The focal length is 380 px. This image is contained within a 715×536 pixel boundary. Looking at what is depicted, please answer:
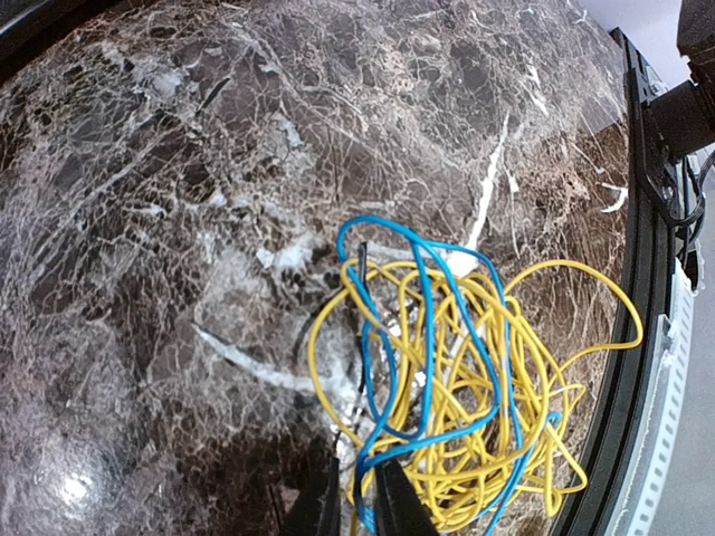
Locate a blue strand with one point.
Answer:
(374, 447)

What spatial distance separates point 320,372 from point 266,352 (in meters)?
0.018

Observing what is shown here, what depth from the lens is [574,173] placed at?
197mm

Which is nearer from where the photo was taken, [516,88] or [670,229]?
[516,88]

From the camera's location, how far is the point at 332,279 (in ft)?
0.412

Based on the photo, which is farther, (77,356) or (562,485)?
(562,485)

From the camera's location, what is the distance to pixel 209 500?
0.095 metres

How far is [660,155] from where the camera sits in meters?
0.255

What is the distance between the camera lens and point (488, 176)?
6.50 inches

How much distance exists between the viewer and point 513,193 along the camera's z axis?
0.555ft

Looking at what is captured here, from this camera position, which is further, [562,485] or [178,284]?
[562,485]

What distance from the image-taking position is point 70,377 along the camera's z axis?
88mm

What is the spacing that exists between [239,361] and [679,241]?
0.364 metres

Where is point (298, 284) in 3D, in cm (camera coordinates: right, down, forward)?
(-1.6, 0.5, 12.1)

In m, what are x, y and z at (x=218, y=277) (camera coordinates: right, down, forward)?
(-0.039, 0.002, 0.112)

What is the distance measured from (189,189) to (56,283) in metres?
0.052

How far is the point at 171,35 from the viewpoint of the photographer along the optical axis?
0.123 metres

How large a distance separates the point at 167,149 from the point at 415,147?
0.096 m
